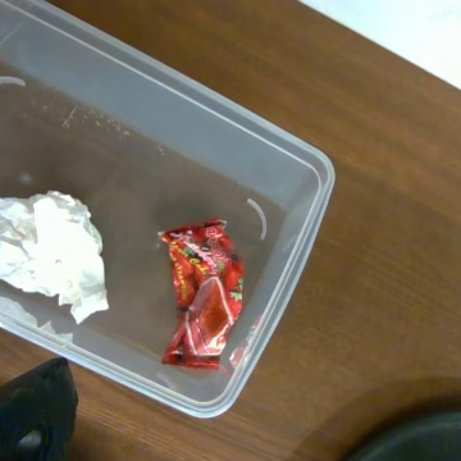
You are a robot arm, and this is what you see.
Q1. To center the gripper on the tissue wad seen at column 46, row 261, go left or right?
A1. Left.

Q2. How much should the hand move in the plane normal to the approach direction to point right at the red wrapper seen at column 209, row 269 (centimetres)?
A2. Move 5.5 centimetres to the left and 9.5 centimetres down.

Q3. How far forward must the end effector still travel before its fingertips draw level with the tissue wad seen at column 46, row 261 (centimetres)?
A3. Approx. 18.4 centimetres.

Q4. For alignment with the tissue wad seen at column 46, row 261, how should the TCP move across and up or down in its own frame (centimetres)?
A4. In the tool frame, pointing the fingers straight at the tissue wad seen at column 46, row 261 calls for a shift of 16.7 centimetres to the left and 7.7 centimetres down.

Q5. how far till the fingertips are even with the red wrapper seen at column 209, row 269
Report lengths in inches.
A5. 8.0 inches from the fingertips.

